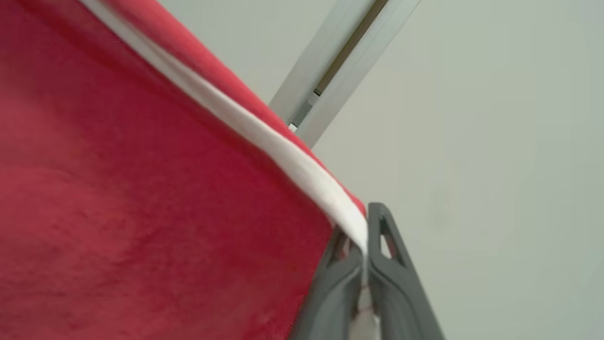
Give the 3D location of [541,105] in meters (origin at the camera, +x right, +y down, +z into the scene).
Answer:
(0.313, -0.085, 0.420)

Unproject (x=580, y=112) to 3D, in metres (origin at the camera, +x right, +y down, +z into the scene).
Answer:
(0.364, -0.076, 0.411)

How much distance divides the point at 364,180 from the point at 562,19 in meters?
0.328

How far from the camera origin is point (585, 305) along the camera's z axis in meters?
0.428

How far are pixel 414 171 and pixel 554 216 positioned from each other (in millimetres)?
200

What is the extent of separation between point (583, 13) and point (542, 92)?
110mm

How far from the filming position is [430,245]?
46.4 centimetres

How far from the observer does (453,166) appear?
449 mm

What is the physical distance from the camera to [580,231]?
42.1cm

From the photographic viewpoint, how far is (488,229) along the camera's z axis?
17.57 inches

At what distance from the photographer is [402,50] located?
1.482 feet

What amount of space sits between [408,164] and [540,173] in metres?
0.177

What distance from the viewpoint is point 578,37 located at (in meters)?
0.404

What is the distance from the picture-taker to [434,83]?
1.464 ft

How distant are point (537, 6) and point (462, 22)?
3.82 inches

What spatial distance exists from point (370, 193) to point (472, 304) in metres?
0.216

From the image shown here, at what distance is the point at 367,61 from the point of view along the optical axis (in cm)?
46.2

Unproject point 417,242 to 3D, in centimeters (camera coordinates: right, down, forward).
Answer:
(16.1, 10.1, 46.7)
